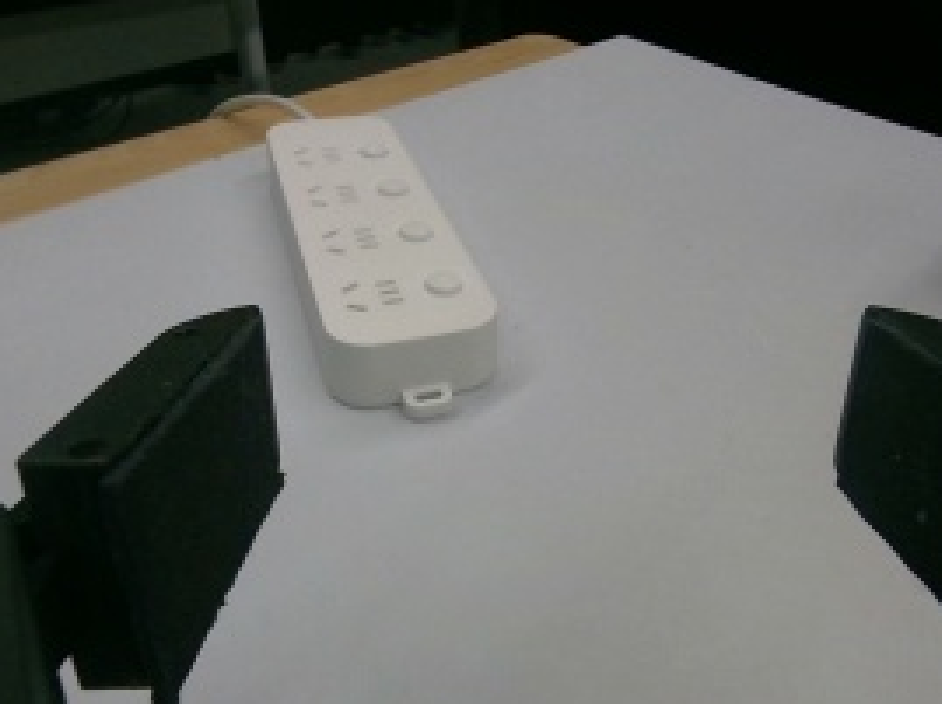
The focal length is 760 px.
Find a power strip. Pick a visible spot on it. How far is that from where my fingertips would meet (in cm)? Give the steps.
Where the fingertips would meet: at (538, 352), depth ≈ 10.8 cm
Power strip: at (397, 302), depth ≈ 29.5 cm
Ahead = object depth - fingertip depth = 29.5 - 10.8 = 18.7 cm
Right of the fingertips ≈ -4.6 cm
Down from the fingertips ≈ -2.7 cm
Straight-line distance = √(ahead² + right² + down²) = √(18.7² + (-4.6)² + (-2.7)²) = 19.4 cm
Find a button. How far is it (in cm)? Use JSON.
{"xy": [446, 285], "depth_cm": 30.2}
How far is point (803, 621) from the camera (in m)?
0.235
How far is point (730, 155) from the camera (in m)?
0.496
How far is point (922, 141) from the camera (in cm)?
53.3
